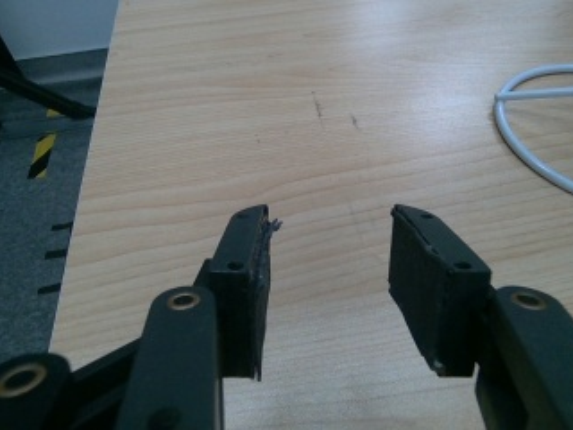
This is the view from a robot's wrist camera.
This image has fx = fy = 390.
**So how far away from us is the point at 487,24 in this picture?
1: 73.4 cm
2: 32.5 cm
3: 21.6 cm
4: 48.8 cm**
2

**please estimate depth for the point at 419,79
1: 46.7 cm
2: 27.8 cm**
2

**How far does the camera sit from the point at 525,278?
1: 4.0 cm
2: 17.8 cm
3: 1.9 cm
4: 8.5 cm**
2

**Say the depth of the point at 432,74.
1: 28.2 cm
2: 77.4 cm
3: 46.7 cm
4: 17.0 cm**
1

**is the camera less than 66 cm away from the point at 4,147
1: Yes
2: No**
2

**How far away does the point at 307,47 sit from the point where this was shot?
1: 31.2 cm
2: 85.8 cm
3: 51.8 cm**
1

